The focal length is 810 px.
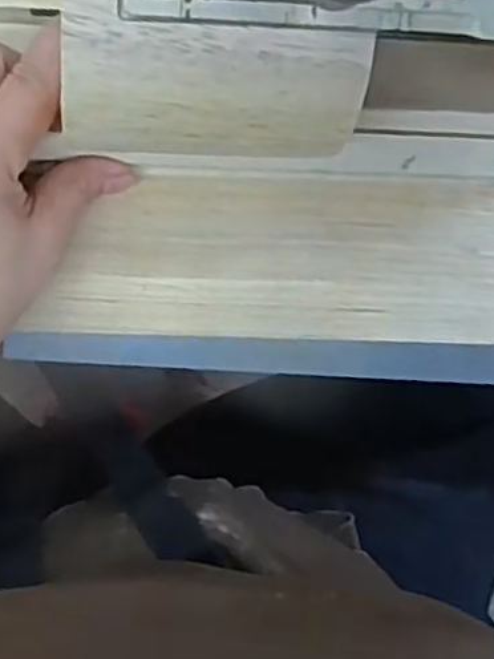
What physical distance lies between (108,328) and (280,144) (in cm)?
10.3

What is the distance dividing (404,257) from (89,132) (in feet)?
0.50

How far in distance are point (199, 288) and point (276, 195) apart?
0.163 ft

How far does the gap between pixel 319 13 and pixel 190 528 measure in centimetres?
22.1

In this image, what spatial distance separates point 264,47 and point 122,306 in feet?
0.40

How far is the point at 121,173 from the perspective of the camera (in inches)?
12.67

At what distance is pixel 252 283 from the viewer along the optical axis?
34.4 cm

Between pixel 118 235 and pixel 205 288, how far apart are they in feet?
0.14

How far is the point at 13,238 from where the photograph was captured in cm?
28.0

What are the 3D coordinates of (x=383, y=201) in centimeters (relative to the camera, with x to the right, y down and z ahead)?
(5.6, -5.4, 35.8)

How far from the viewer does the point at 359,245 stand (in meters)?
0.35

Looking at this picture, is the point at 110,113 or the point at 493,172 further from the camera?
the point at 493,172

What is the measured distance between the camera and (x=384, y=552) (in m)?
0.47

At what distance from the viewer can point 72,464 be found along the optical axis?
416 millimetres

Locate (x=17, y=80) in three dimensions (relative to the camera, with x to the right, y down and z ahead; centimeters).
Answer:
(-7.9, -8.4, 27.5)

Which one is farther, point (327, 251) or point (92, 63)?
point (327, 251)

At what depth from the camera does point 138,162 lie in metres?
0.33

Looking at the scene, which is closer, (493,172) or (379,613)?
(379,613)

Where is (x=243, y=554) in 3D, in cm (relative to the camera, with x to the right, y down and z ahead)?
(-0.2, 10.3, 36.3)

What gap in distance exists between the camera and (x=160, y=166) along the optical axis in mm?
336

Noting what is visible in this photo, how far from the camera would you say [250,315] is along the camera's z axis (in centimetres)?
34.7
